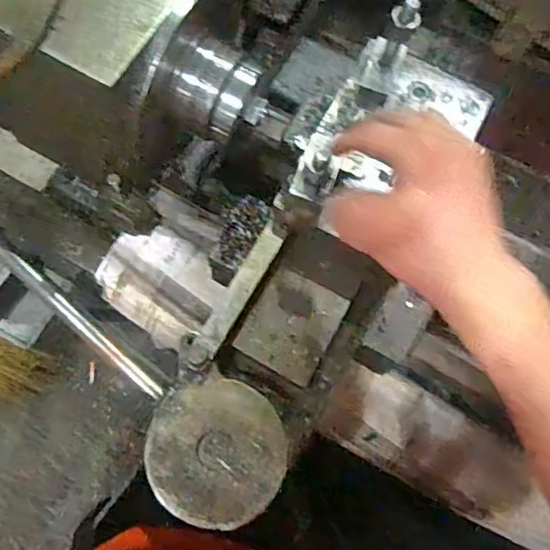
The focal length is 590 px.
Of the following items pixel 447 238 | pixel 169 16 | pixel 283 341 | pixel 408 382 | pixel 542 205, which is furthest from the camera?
pixel 542 205

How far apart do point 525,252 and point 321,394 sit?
0.763 ft

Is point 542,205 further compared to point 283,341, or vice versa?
point 542,205

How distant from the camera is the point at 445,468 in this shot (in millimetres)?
598

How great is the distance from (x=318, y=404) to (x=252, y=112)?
229 mm

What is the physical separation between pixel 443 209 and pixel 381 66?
0.219 metres

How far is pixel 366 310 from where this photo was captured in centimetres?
48.6

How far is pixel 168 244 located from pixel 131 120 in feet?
0.792

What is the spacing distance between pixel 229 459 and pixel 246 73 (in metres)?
0.276

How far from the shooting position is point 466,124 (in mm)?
490

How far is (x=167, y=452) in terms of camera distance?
0.419m

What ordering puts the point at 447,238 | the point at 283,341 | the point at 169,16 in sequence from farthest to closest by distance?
the point at 283,341 → the point at 169,16 → the point at 447,238

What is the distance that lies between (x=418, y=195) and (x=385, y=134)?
43 millimetres

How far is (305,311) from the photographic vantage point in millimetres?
473

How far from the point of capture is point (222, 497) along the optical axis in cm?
41.2

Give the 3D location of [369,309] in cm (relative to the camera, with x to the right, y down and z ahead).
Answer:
(7.5, 2.7, 48.7)

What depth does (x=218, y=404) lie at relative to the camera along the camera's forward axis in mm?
431

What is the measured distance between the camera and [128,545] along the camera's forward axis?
52.7 centimetres

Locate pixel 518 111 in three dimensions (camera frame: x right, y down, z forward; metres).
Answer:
(0.263, -0.179, 0.662)

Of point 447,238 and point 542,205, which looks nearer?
point 447,238

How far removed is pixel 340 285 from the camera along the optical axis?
18.97 inches

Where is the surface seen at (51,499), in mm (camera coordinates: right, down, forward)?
(-487, 486, 1268)

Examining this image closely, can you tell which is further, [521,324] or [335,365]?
[335,365]
